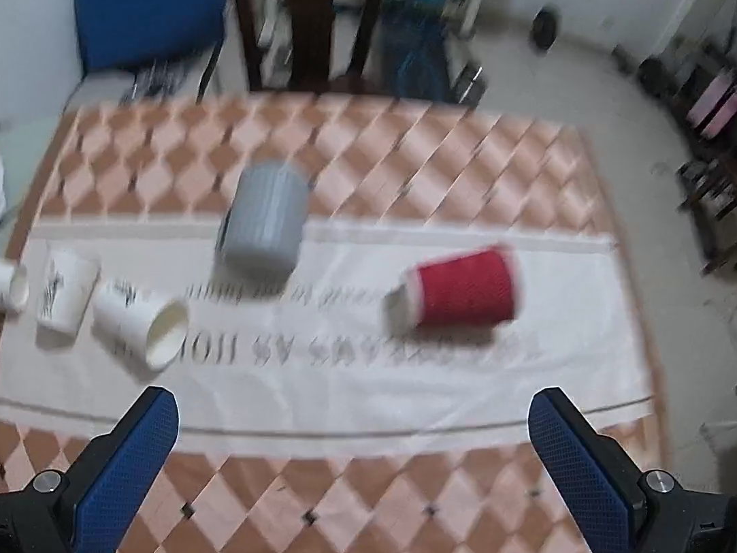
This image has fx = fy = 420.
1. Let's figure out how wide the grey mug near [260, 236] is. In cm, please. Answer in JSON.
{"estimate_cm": 7.9}
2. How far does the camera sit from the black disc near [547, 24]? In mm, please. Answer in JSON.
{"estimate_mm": 1940}
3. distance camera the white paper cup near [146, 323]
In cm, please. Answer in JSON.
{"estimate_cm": 34.8}
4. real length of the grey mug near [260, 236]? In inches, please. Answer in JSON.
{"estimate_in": 4.8}
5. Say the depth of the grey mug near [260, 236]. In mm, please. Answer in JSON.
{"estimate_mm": 396}
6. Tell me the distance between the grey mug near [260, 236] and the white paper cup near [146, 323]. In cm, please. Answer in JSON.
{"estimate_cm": 13.7}
